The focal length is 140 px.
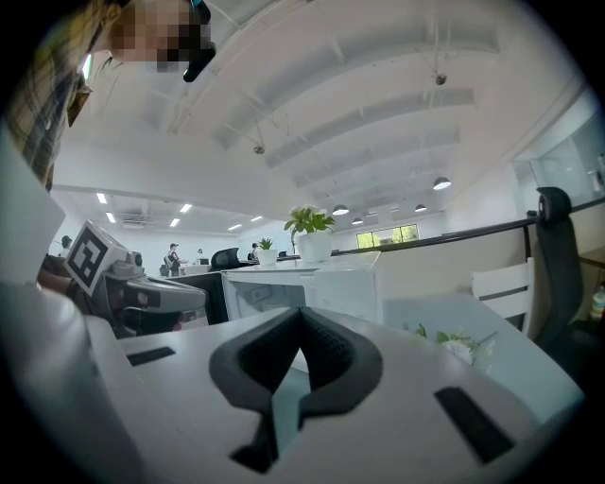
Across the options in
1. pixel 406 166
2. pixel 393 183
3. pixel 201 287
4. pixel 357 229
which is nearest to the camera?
pixel 201 287

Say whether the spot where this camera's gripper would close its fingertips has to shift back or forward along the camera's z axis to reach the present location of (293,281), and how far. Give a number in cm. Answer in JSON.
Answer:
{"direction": "forward", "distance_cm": 15.8}

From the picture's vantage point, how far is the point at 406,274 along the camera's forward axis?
0.512m

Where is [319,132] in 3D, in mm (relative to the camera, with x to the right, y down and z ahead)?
(365, -2465, 2892)

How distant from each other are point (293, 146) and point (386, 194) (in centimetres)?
378.7

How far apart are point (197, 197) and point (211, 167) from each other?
2.329ft

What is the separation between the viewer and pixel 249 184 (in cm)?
324.0

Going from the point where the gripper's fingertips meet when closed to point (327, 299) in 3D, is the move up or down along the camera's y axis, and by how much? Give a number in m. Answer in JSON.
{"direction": "down", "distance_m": 0.034}

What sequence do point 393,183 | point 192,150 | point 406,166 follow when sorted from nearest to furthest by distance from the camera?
point 192,150
point 406,166
point 393,183

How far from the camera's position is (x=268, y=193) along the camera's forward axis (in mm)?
3778

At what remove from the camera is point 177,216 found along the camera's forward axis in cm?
380.9

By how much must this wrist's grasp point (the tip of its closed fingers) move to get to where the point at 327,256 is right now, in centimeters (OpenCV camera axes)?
(6.5, -1.0, 23.1)

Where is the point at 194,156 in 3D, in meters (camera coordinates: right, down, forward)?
(-2.077, -1.567, 2.124)

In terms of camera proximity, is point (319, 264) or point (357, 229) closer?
point (319, 264)

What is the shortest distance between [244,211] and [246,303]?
3042mm

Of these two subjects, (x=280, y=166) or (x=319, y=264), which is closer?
(x=319, y=264)

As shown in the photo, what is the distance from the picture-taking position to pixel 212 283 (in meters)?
0.372

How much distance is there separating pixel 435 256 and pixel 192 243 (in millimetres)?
5923

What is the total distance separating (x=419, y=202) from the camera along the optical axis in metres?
4.672

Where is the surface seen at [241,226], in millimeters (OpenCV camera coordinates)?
(-2364, -468, 5230)

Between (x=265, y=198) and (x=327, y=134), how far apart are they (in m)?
2.230

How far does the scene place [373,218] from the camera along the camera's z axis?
18.153ft

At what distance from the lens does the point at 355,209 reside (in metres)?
5.445

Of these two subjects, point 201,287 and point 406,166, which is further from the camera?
point 406,166

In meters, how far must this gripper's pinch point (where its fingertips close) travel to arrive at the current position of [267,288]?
0.504

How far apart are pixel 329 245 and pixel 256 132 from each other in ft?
10.338

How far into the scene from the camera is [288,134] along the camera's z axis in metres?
2.658
